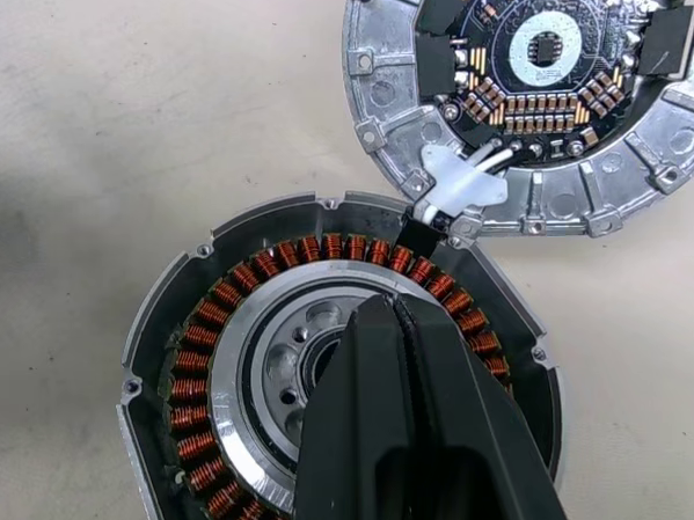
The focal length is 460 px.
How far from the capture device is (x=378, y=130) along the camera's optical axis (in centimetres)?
11.2

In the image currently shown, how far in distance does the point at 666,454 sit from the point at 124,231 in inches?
6.68

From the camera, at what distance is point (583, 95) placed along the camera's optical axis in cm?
10.9

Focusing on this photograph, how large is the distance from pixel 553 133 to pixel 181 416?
0.109 meters

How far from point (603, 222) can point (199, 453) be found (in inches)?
4.30

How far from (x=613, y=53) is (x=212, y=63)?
14.3cm

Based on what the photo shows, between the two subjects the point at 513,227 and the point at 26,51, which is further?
the point at 26,51

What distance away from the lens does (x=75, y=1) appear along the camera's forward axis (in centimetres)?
19.3

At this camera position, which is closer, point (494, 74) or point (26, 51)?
point (494, 74)

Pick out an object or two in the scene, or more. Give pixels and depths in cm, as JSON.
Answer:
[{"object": "motor housing", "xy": [204, 360], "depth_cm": 10.2}]

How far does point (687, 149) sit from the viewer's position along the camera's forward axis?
10.9 centimetres

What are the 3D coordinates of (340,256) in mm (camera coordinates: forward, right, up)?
(121, -2, 1)

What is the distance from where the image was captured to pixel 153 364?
9.9cm

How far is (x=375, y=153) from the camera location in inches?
4.59

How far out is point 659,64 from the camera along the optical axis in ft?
0.341

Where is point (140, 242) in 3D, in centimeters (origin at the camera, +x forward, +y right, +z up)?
(13.9, -6.3, 0.5)

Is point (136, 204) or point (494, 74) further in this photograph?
point (136, 204)

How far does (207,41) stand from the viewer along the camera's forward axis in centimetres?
19.0
